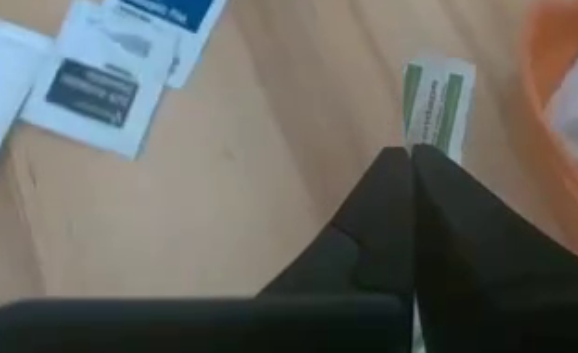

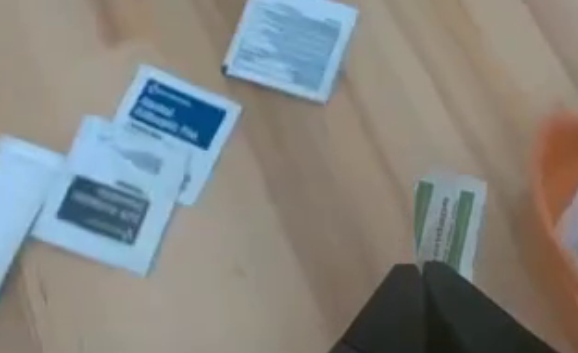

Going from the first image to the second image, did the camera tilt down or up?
Up.
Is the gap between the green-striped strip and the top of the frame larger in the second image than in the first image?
Yes.
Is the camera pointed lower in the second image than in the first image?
No.
